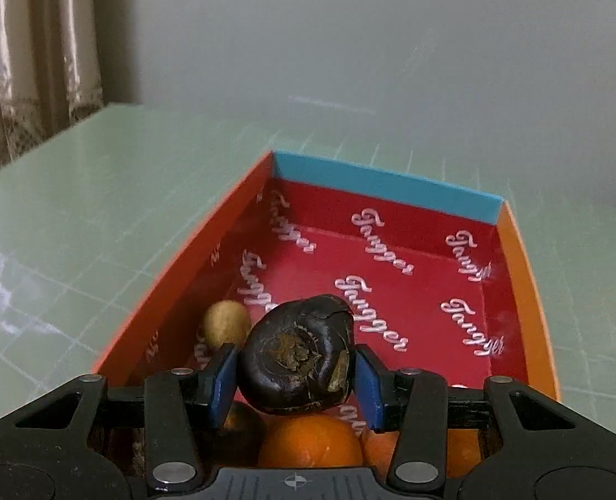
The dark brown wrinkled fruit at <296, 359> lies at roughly 0.128 metres from the camera.
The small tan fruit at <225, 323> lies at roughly 0.195 metres from the camera.
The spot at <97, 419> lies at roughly 0.075 metres from the camera.
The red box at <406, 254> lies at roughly 0.290 metres from the camera.
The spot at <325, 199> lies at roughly 0.289 metres from the camera.
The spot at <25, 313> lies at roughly 0.210 metres from the camera.
